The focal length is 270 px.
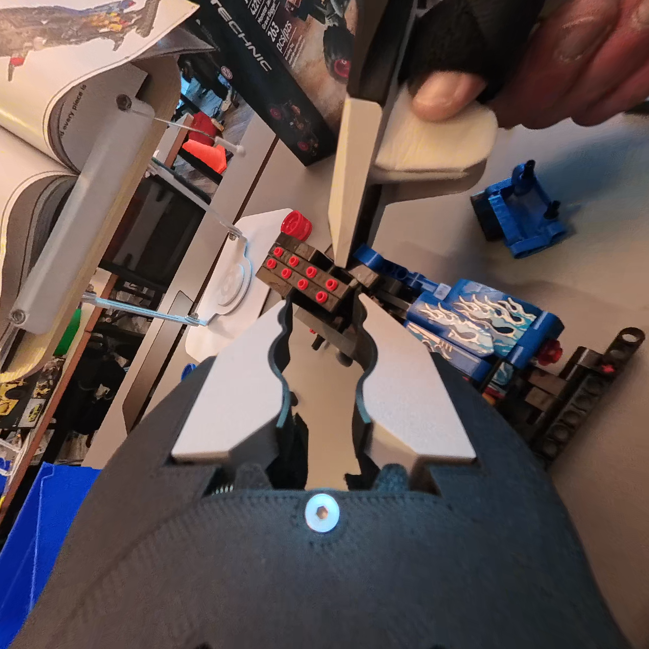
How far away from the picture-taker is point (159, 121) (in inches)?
9.35

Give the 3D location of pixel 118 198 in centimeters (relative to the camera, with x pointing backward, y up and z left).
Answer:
(-23.5, 10.9, 17.8)

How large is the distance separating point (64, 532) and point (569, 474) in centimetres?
42.6

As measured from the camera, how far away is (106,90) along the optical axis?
0.689 feet

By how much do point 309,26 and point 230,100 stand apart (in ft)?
14.367

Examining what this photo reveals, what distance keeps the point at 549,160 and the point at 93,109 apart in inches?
12.68

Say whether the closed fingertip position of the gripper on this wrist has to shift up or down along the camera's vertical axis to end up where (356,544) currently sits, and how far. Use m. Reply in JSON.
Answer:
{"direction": "down", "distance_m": 0.052}

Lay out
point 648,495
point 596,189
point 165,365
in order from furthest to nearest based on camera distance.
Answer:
point 165,365, point 596,189, point 648,495

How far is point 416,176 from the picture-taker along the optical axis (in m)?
0.113

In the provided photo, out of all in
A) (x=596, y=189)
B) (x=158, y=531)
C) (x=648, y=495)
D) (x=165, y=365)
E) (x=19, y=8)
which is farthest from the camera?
(x=165, y=365)

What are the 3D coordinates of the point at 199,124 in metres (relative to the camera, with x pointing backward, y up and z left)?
(-3.137, 2.308, 1.435)

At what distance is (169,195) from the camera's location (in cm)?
120.0

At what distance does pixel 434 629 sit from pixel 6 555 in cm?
56.4

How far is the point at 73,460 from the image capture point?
2102mm

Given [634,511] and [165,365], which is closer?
[634,511]

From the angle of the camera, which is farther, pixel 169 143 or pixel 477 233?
pixel 169 143

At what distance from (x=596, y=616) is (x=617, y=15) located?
0.163 metres

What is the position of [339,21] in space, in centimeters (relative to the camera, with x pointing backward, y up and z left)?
(-27.1, 30.1, -1.5)

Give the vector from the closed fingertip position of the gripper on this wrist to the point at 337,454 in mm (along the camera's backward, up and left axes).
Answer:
(-47, -111, -9)

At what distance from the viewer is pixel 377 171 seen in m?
0.114

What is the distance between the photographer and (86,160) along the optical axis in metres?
0.214

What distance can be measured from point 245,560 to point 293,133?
0.372m

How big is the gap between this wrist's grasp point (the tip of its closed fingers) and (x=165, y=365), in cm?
42.4

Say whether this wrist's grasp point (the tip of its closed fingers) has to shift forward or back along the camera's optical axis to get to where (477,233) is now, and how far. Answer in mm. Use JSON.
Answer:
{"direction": "forward", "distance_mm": 31}

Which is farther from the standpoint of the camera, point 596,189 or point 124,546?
point 596,189

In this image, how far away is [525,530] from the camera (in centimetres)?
5.0

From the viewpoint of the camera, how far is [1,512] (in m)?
1.397
